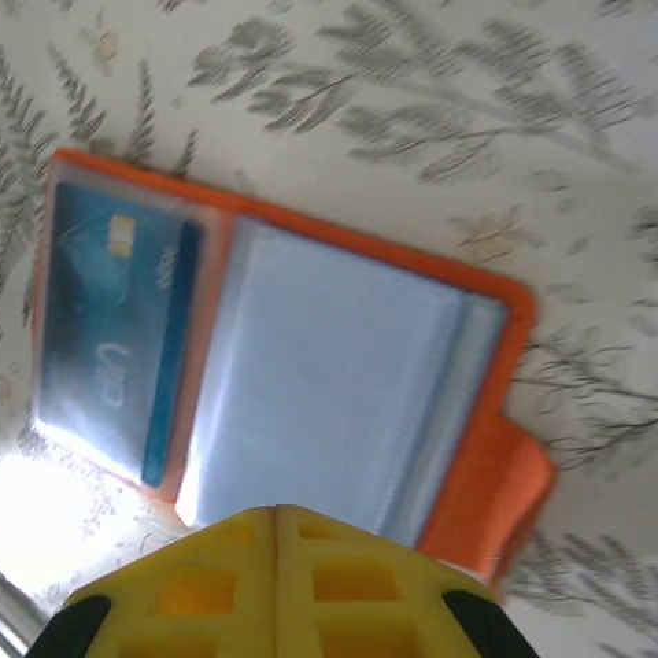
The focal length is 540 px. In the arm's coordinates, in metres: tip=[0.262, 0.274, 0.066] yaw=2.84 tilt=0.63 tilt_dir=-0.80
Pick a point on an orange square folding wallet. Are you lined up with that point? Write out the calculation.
Orange square folding wallet: pixel (244, 352)
Spot straight below the gripper: (372, 448)
Gap right in the picture: about -0.036 m
Gap up in the picture: about 0.021 m
Picture right, in the arm's axes = (cos(yaw), sin(yaw)) = (cos(2.84), sin(2.84)) = (-0.955, 0.297)
Picture up, in the arm's axes = (-sin(yaw), cos(yaw)) = (-0.297, -0.955)
Move = gap right * picture right + gap up * picture up = -0.036 * (-0.955, 0.297) + 0.021 * (-0.297, -0.955) = (0.028, -0.031) m
Target = tip + move = (0.262, 0.274) + (0.028, -0.031) = (0.290, 0.243) m
Length of the move = sqrt(0.028^2 + (-0.031)^2) = 0.042 m
Lined up (within 0.02 m)? 0.042 >= 0.02, so no
